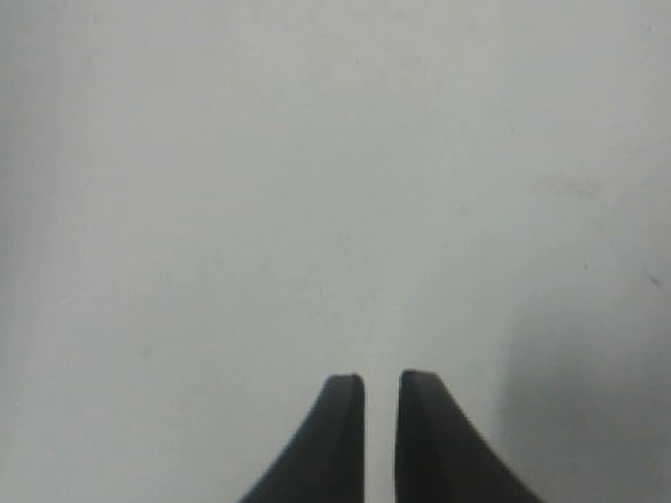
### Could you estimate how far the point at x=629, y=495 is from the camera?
7.3 inches

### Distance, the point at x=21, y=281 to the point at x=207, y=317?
2.9 inches

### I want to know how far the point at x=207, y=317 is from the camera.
9.1 inches

